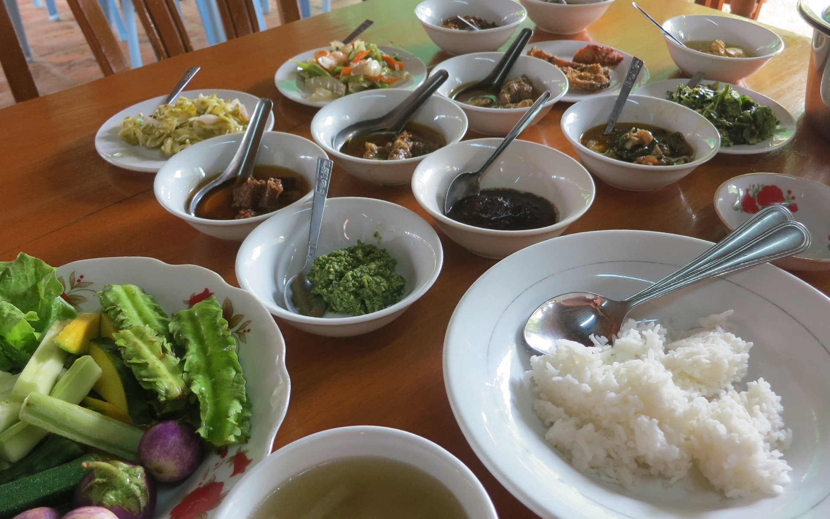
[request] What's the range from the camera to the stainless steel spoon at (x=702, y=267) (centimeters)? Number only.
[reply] 40.8
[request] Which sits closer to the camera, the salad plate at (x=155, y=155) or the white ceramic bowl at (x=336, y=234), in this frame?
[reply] white ceramic bowl
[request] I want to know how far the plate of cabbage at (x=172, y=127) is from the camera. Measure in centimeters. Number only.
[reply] 57.1
